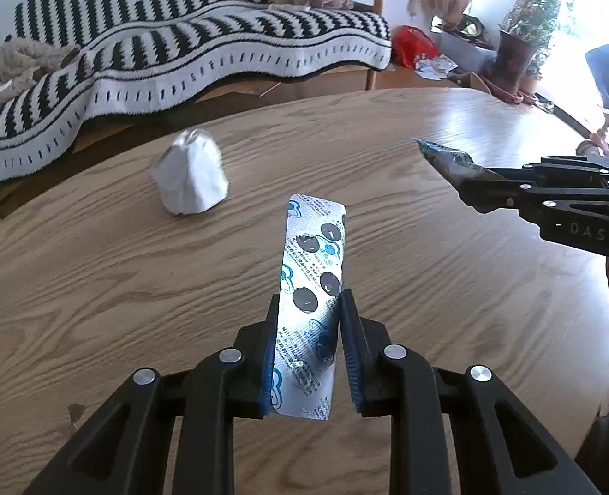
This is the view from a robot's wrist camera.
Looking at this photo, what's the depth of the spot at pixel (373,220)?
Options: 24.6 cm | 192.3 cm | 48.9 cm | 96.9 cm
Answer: 24.6 cm
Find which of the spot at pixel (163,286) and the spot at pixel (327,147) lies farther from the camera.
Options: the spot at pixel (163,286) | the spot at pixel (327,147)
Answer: the spot at pixel (327,147)
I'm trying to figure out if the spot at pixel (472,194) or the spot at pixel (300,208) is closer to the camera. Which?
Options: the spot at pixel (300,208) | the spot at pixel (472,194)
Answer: the spot at pixel (300,208)
